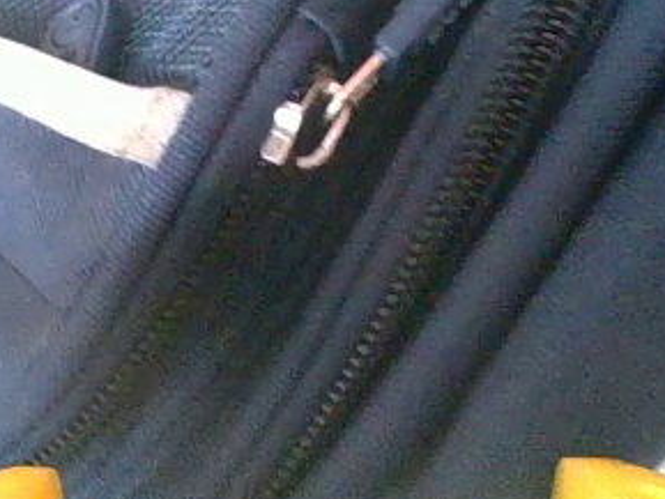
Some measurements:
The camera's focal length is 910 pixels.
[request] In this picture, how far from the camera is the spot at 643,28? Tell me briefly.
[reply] Looks like 8.8cm.
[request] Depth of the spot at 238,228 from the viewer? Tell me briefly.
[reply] The spot at 238,228 sits about 10.3cm away.
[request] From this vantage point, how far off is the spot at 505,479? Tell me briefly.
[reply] Close to 9.9cm.
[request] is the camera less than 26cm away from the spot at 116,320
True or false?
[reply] true
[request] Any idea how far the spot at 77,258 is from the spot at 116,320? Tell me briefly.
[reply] It comes to 1.1cm.
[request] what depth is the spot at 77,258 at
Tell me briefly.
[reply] Depth: 11.1cm.
